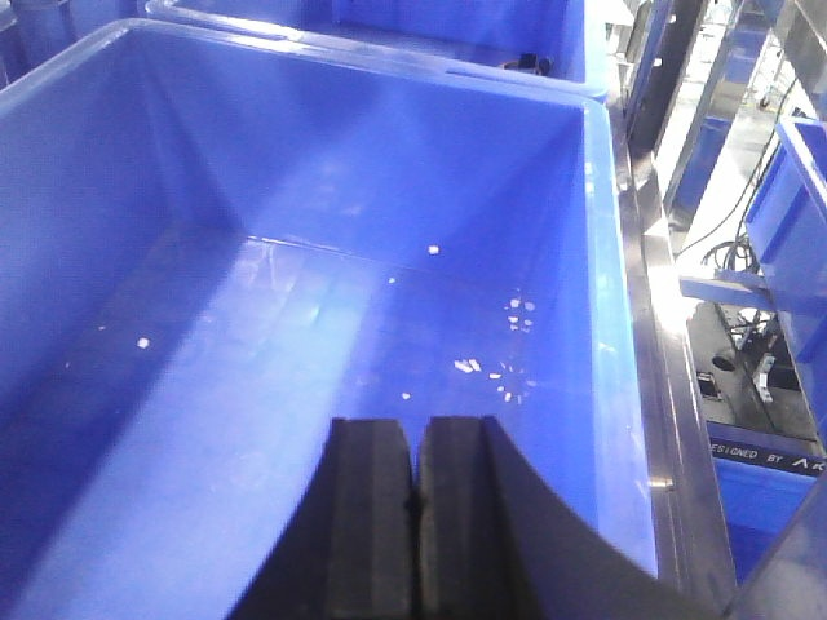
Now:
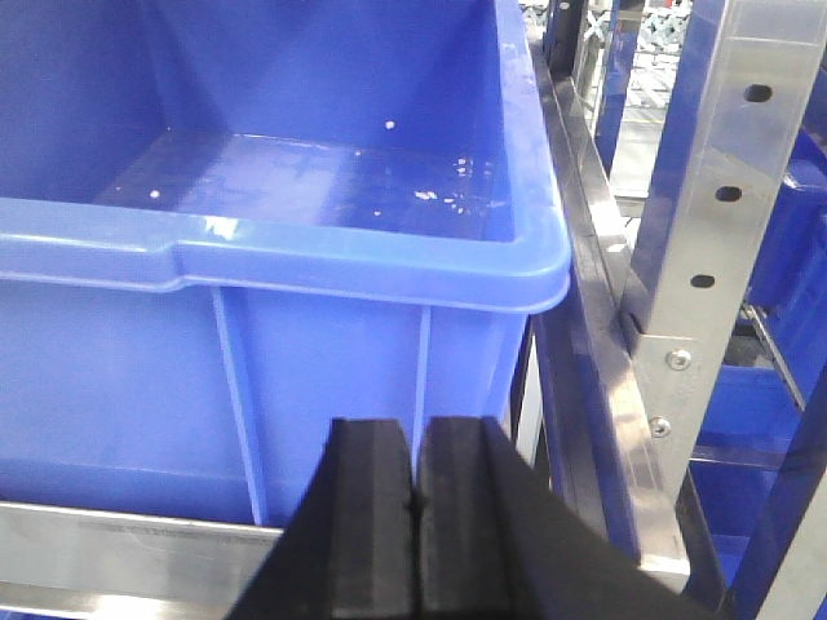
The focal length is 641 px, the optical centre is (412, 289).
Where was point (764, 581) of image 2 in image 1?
out of view
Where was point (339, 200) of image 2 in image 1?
[362, 368]
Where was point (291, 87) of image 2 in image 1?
[321, 196]
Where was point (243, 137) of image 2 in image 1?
[261, 243]
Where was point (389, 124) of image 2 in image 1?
[433, 249]
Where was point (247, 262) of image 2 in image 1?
out of view
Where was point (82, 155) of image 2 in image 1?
[52, 302]
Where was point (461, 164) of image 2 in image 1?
[514, 308]
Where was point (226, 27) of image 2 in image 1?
[248, 125]
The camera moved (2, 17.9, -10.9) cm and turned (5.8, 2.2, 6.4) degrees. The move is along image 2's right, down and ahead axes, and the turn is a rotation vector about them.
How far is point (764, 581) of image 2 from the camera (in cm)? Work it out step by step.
In image 1: out of view, so can't triangulate
Depth by eye ≈ 40.0 cm
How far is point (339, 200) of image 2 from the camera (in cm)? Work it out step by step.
In image 1: (362, 368)
Lens distortion: small
Without the rotation = (362, 368) rotated by (-5.8, -2.2, -6.4) degrees = (349, 442)
Disparity in y = 442 − 200 = 242 px
Pixels from centre = 442 − 289 = 153 px
Depth = (focal length × move down − pixels from centre × move ahead) ÷ disparity = (641 × 17.9 − 153 × (-10.9)) ÷ 242 = (11473.9 − (-1667.7)) ÷ 242 = 13141.6 ÷ 242 = 54.3 cm
